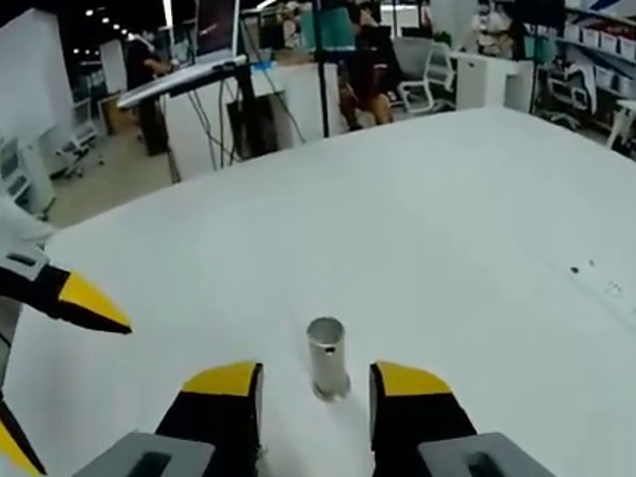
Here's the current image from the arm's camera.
Operator: Does the bare pin at (326, 359) stretch wider than 8 mm?
Robot: Yes.
Operator: Along the viewing direction, how far away is the bare pin at (326, 359) in millimetres?
Robot: Relative to the camera, the bare pin at (326, 359) sits at a depth of 157 mm.
